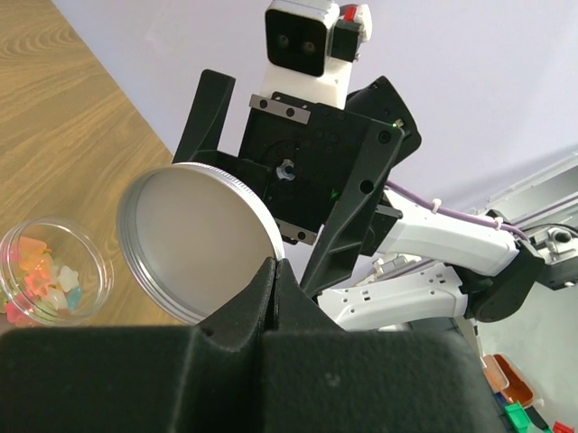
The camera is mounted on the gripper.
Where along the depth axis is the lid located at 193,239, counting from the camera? 16.5 centimetres
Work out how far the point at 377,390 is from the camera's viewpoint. 3.1 centimetres
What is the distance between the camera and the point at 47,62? 44.0 centimetres
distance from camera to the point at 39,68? 42.1 centimetres
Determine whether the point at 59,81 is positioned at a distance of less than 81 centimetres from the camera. yep
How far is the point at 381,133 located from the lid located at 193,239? 12.6 centimetres
